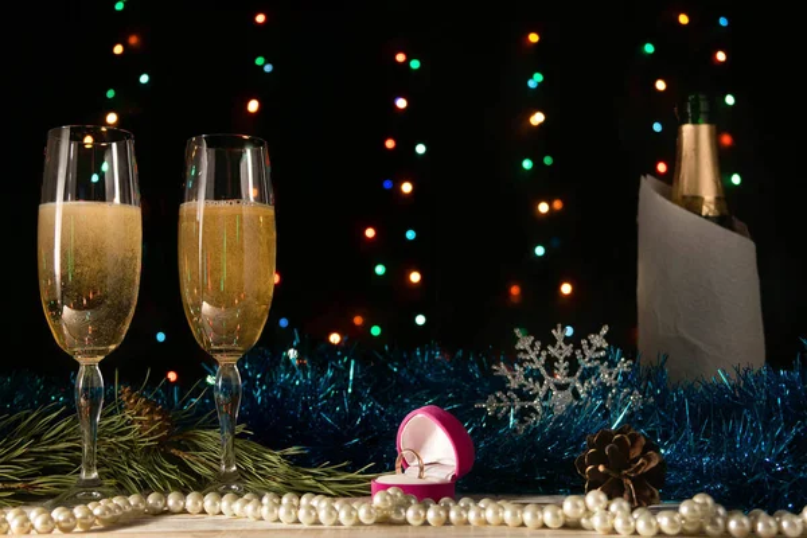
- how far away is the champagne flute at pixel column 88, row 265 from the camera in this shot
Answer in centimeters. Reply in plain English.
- Seen from the camera, the champagne flute at pixel column 88, row 265 lies at a depth of 85.6 centimeters.
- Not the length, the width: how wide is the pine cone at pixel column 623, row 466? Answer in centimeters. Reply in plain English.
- The span of the pine cone at pixel column 623, row 466 from edge to edge is 4.8 centimeters.
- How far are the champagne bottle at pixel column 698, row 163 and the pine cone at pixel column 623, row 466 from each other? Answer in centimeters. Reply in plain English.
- Taking depth into account, the champagne bottle at pixel column 698, row 163 and the pine cone at pixel column 623, row 466 are 46.3 centimeters apart.
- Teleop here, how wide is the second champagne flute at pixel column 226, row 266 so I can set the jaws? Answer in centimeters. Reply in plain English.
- The breadth of the second champagne flute at pixel column 226, row 266 is about 5.3 centimeters.
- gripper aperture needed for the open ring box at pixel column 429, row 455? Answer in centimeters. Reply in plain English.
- A gripper closing on the open ring box at pixel column 429, row 455 needs an opening of about 5.4 centimeters.
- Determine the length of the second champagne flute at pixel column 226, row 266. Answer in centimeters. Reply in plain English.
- The true length of the second champagne flute at pixel column 226, row 266, not its pixel size, is 20.7 centimeters.
